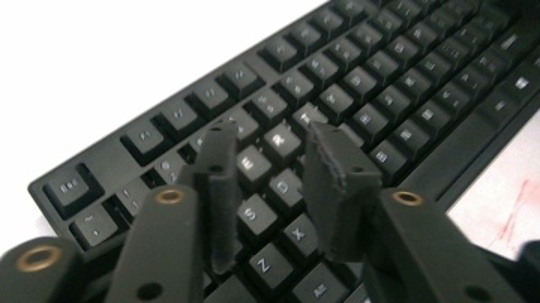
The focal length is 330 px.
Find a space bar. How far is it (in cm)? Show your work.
Pixel: (449, 161)
Endpoints: (438, 146), (462, 171)
Size in pixels = sqrt((462 - 438)**2 + (171 - 146)**2) = 35 px
True size ~ 1.6 cm
Distance = focal length * true size / size in pixels = 330 * 1.6 / 35 = 15.1 cm
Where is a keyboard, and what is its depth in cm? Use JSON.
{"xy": [428, 74], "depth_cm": 17.6}
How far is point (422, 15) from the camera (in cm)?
19.5
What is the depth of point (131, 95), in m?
0.180
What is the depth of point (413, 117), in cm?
16.3
